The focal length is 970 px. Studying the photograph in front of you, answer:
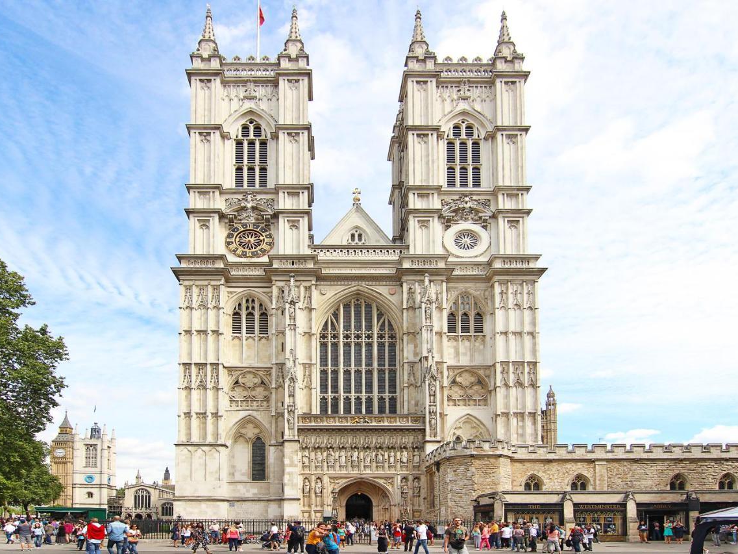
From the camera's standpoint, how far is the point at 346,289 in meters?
56.7

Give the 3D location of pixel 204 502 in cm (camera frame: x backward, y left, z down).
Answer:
(-5270, 890, 1220)

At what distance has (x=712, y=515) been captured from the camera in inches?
632

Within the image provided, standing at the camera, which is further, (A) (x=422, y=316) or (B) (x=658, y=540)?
(A) (x=422, y=316)

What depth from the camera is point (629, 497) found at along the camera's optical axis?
128ft

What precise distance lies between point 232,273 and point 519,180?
18.0 meters

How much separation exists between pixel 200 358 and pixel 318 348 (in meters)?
6.73

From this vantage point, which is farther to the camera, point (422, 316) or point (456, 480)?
point (422, 316)

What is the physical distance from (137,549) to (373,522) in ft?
59.5

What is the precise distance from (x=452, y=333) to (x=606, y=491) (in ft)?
61.3

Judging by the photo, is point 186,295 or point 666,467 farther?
point 186,295

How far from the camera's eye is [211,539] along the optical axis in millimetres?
41235

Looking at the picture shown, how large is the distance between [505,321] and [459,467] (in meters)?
13.4

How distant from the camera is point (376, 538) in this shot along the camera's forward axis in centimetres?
4600

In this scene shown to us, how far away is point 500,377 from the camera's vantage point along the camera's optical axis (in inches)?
2151

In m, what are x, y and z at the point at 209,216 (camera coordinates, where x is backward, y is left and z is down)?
(-57.07, 9.33, -3.54)

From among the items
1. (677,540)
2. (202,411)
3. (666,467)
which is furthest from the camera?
(202,411)

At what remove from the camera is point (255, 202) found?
58.3 metres

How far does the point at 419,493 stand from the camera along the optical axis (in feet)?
171

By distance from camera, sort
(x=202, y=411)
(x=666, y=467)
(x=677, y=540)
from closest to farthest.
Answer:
(x=677, y=540) < (x=666, y=467) < (x=202, y=411)

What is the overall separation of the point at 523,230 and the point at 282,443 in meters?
18.8

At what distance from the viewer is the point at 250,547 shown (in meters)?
41.2

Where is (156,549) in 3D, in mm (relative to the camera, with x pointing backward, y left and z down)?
(-37794, 8249, 10570)
